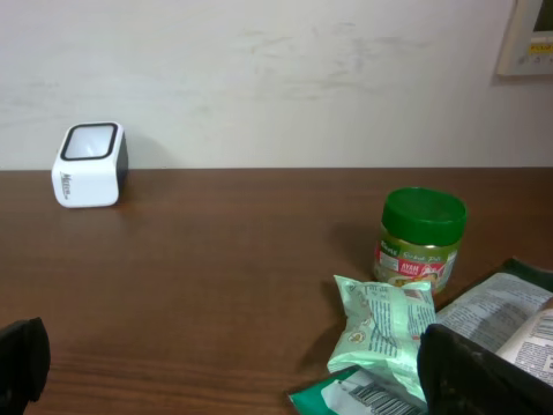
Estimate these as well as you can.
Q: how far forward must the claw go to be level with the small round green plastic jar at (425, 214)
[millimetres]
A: 212 mm
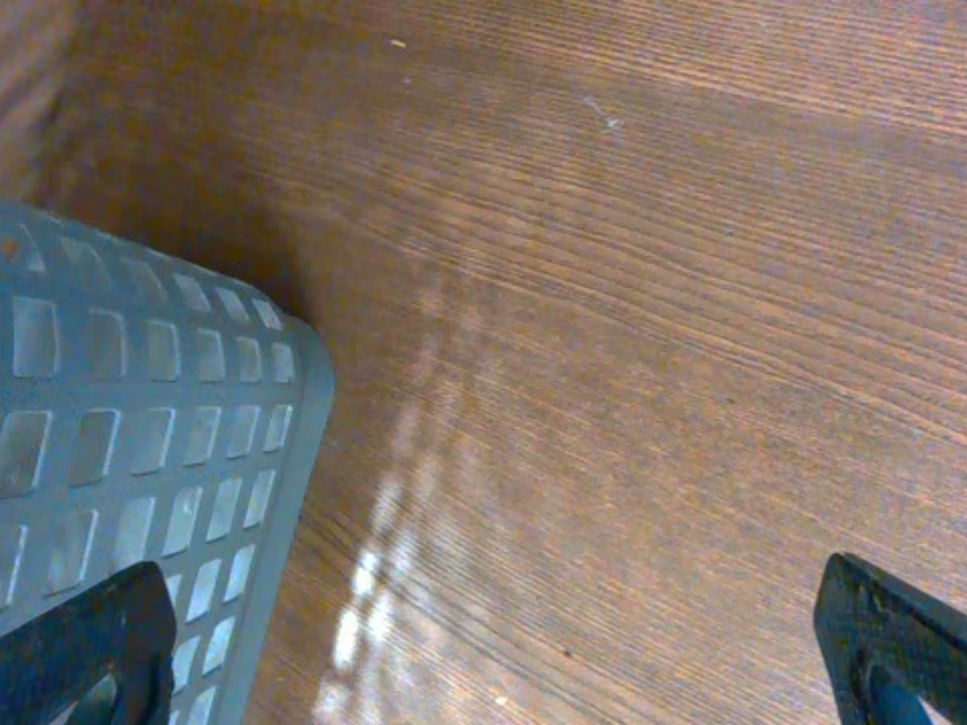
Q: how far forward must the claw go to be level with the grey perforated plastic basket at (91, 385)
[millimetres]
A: 103 mm
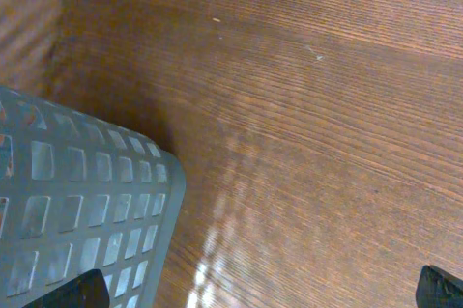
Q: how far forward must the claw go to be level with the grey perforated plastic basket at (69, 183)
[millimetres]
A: 103 mm
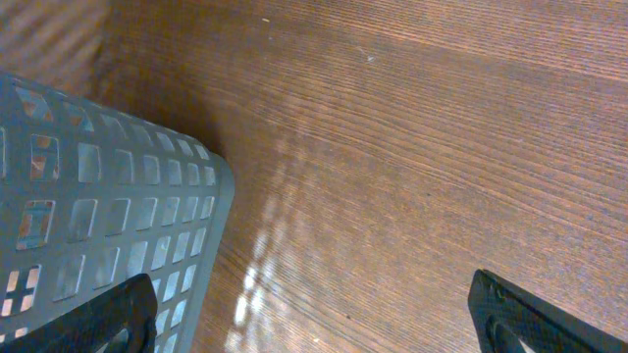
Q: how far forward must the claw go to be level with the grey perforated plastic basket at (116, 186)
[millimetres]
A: 103 mm
